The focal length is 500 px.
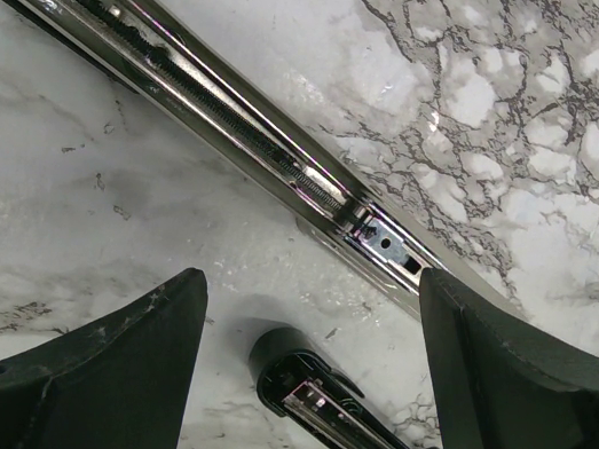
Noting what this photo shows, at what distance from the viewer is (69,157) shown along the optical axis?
16.1 cm

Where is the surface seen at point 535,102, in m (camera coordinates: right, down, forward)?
(0.106, -0.055, 0.213)

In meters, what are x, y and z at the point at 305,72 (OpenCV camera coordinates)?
(0.002, -0.054, 0.176)

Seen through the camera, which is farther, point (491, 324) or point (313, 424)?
point (313, 424)

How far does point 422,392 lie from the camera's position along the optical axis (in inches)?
9.97

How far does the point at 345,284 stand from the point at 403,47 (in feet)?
0.33

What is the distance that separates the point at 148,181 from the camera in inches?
6.77

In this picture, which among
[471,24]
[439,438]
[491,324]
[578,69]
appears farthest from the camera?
[439,438]

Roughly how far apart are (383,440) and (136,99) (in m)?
0.17

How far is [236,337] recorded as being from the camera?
20.5 cm

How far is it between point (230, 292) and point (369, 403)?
9.9cm

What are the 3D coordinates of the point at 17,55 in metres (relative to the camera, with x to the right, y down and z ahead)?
(-0.081, -0.049, 0.148)

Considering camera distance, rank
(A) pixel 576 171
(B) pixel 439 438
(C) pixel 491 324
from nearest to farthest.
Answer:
(C) pixel 491 324 → (A) pixel 576 171 → (B) pixel 439 438

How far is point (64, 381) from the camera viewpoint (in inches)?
2.83

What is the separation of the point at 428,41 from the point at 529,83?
2.23 inches

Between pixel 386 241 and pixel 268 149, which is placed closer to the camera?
pixel 268 149

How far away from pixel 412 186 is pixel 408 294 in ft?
0.17

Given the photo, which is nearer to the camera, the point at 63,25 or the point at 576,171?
the point at 63,25

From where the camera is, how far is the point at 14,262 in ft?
0.55

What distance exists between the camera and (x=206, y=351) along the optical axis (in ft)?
0.66

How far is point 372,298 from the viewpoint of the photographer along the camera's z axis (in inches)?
8.70

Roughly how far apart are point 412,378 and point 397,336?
0.097 ft

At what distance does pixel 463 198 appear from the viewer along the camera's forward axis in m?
0.22
